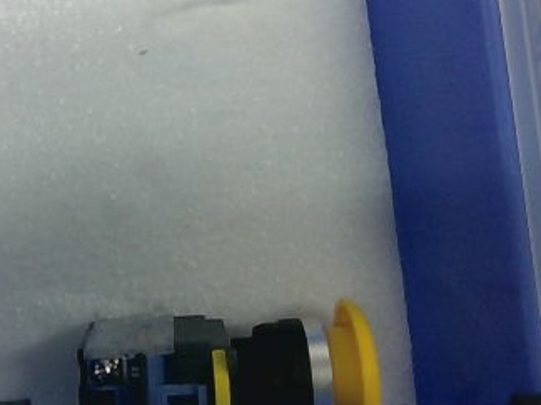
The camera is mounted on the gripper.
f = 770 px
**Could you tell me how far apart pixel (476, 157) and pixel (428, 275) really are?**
I get 42 millimeters.

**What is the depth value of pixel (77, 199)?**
Depth: 224 millimeters.

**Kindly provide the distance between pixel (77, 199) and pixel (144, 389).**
About 60 millimeters, straight-line.

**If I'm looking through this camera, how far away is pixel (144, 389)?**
It's about 198 millimeters away.

